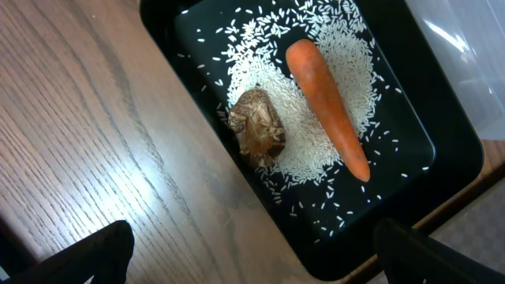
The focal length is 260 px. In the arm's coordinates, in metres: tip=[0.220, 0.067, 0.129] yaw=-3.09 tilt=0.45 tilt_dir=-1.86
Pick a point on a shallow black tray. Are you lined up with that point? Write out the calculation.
Shallow black tray: pixel (423, 117)
Going straight down, the gripper lands at: (229, 173)
Gap right in the image ≈ 0.190 m
Gap up in the image ≈ 0.053 m
Image right, in the arm's axes = (cos(yaw), sin(yaw)) = (cos(-3.09), sin(-3.09)) = (-0.999, -0.052)
Image up, in the arm's axes = (-sin(yaw), cos(yaw)) = (0.052, -0.999)
Move = gap right × image right + gap up × image up = 0.190 × (-0.999, -0.052) + 0.053 × (0.052, -0.999) = (-0.187, -0.063) m
Target = tip + move = (0.220, 0.067) + (-0.187, -0.063) = (0.033, 0.004) m
Length of the move = √((-0.187)² + (-0.063)²) = 0.197 m
Lined up (within 0.02 m)? 0.197 ≥ 0.02, so no
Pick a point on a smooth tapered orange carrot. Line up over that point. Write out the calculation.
Smooth tapered orange carrot: pixel (308, 65)
Going straight down, the gripper lands at: (229, 173)
Gap right in the image ≈ 0.062 m
Gap up in the image ≈ 0.092 m
Image right, in the arm's axes = (cos(yaw), sin(yaw)) = (cos(-3.09), sin(-3.09)) = (-0.999, -0.052)
Image up, in the arm's axes = (-sin(yaw), cos(yaw)) = (0.052, -0.999)
Move = gap right × image right + gap up × image up = 0.062 × (-0.999, -0.052) + 0.092 × (0.052, -0.999) = (-0.057, -0.095) m
Target = tip + move = (0.220, 0.067) + (-0.057, -0.095) = (0.163, -0.028) m
Length of the move = √((-0.057)² + (-0.095)²) = 0.111 m
Lined up before the move (within 0.02 m)? 0.111 ≥ 0.02, so no
